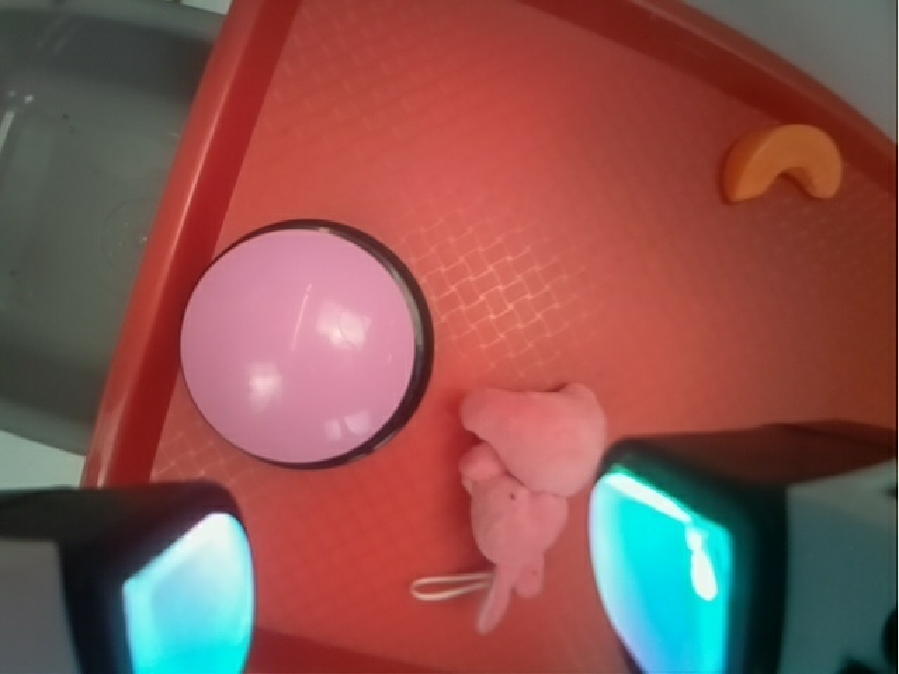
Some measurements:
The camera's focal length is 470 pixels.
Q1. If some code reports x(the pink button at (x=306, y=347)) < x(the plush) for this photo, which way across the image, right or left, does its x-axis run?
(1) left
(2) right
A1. (2) right

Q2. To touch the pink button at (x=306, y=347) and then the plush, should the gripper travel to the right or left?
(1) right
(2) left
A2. (1) right

